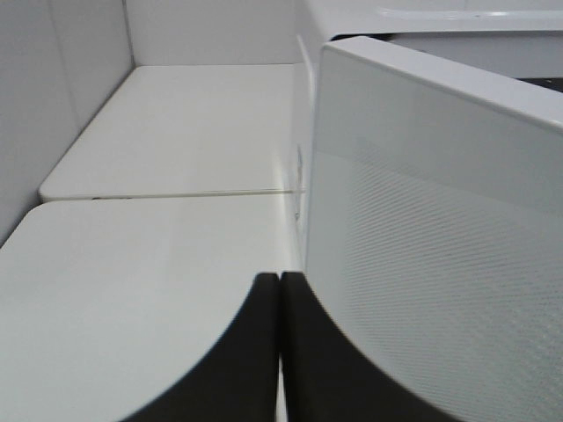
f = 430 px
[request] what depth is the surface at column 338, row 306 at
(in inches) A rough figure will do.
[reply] about 12 inches
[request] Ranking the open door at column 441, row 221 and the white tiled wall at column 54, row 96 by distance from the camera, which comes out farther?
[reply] the white tiled wall
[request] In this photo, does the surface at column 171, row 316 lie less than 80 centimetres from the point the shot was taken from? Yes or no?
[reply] yes
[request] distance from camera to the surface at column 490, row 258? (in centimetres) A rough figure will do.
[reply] about 19 centimetres
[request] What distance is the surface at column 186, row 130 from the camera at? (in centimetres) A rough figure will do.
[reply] about 77 centimetres
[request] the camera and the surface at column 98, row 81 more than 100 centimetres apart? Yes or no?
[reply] no
